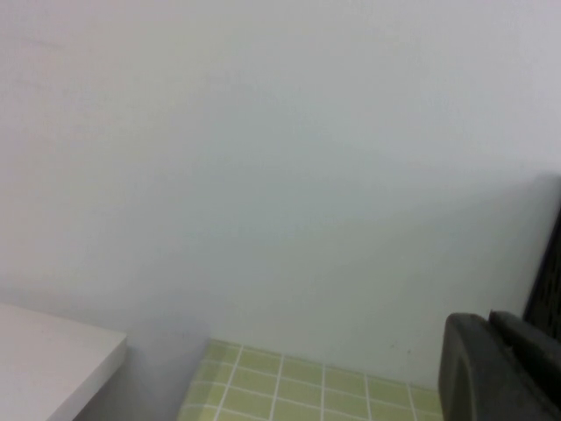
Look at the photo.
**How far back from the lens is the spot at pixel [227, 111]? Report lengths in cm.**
I'd estimate 57.1 cm.

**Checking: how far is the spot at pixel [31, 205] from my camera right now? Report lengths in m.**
0.613 m from the camera.

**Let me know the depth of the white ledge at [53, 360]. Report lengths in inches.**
I'd say 21.8 in.

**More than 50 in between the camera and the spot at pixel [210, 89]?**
No

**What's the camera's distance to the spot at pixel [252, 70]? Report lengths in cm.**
Maybe 55.8 cm.

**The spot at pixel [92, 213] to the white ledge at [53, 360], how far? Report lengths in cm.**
Around 16.3 cm, point to point.

